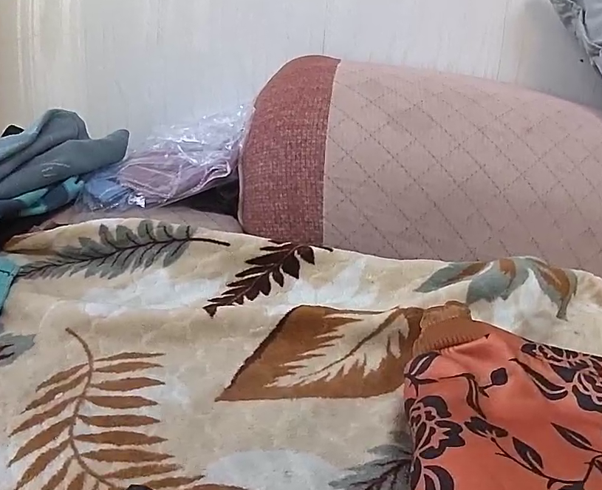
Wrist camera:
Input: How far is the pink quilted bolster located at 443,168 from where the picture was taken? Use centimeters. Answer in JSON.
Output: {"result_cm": 47.3}
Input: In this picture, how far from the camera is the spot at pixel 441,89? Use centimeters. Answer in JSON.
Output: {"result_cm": 51.4}
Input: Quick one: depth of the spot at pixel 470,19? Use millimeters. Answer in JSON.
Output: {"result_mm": 671}
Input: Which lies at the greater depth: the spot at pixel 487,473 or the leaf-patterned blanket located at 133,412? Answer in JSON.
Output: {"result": "leaf-patterned blanket located at 133,412"}
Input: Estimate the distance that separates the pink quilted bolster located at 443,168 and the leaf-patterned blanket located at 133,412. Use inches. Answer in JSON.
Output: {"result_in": 15.1}
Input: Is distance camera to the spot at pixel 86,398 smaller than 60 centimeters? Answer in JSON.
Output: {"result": true}
